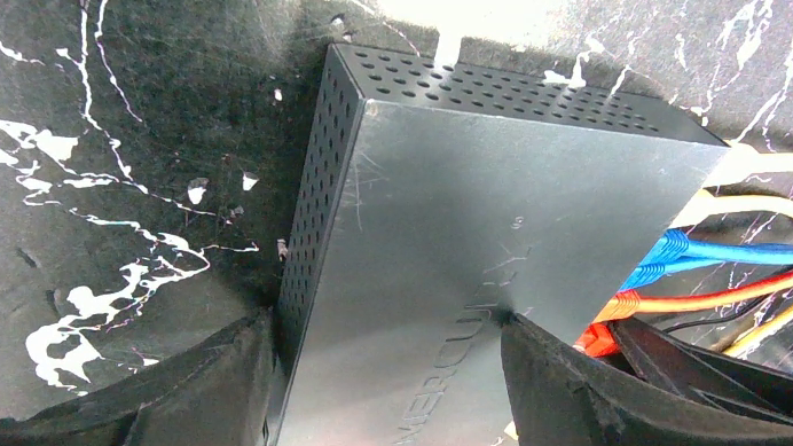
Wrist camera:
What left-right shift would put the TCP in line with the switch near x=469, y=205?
1.8 centimeters to the right.

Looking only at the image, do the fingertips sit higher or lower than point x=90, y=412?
Higher.

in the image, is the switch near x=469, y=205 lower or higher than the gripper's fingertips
Higher.

